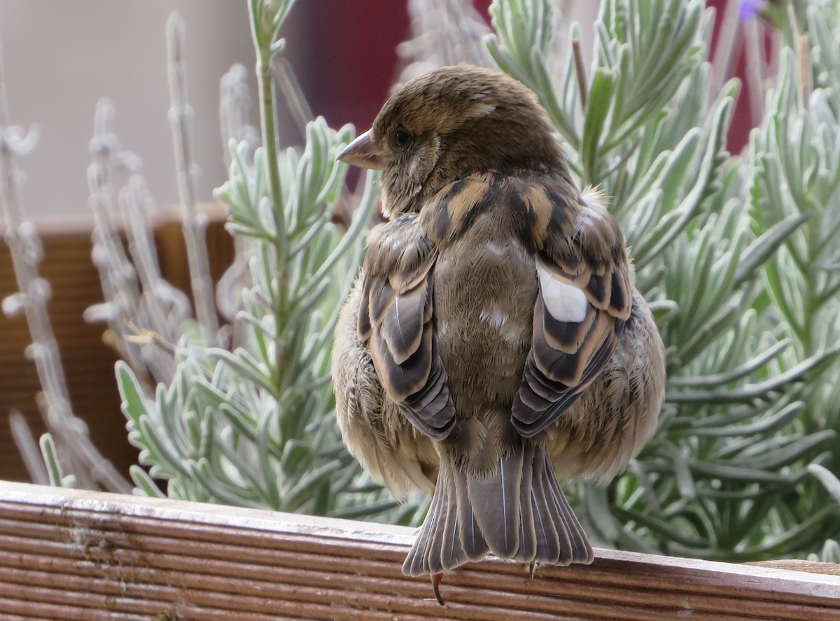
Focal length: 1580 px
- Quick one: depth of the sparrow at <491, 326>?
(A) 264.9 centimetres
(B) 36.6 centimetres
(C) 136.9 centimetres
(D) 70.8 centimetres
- B
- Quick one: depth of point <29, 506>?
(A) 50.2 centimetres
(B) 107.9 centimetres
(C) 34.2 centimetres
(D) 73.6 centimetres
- C
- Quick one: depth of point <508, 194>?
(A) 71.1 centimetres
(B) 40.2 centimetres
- B
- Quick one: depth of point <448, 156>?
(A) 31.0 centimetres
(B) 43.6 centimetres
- B
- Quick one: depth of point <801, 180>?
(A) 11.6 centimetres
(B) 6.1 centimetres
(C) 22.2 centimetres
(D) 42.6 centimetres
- D
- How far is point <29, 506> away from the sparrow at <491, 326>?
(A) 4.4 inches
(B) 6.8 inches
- A
